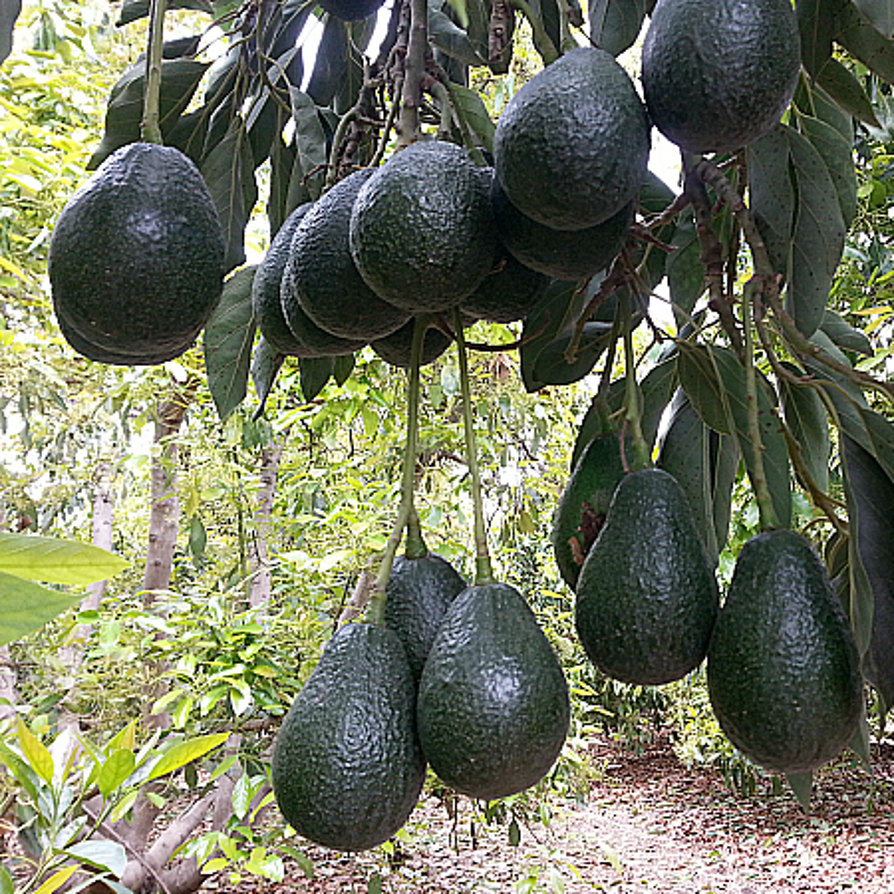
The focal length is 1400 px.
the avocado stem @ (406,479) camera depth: 57.3 cm
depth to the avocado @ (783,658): 57.3 cm
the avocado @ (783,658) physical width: 6.1 cm
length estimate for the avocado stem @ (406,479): 13.4 cm
